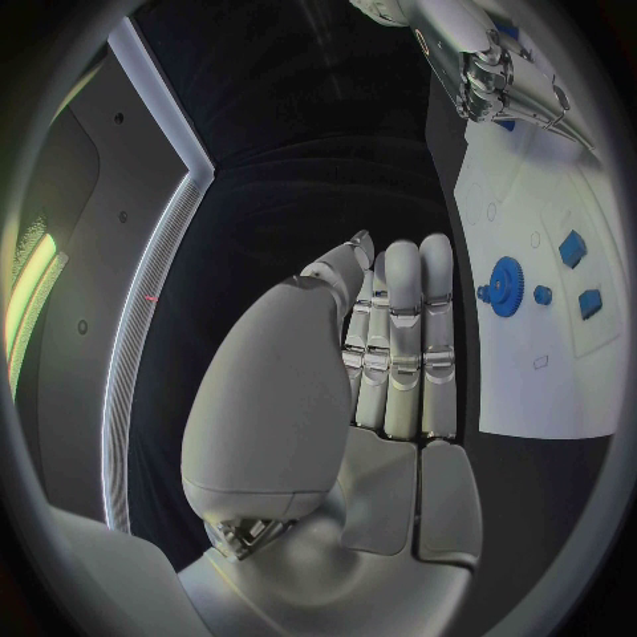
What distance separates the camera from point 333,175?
2.662ft

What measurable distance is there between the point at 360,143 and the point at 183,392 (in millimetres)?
1516

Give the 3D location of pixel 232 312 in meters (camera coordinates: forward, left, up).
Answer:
(0.809, 0.427, 0.025)

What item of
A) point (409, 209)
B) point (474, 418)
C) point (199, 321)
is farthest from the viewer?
point (199, 321)

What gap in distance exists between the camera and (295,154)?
38.03 inches

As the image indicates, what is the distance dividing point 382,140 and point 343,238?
1.889 ft

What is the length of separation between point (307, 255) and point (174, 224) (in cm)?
130.2

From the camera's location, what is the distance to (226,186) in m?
1.177

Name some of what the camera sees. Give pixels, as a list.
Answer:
- gear (506, 282)

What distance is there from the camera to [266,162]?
1054 mm

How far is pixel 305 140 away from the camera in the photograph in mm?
941

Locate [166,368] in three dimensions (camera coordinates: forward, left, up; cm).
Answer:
(91.6, 102.9, -26.3)

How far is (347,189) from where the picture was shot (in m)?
0.765

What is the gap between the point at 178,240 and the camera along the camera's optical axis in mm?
1181

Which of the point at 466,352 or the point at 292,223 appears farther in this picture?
the point at 292,223

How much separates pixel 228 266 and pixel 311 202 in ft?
1.740

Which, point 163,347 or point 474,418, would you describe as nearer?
point 474,418

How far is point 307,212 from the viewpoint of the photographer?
812 millimetres
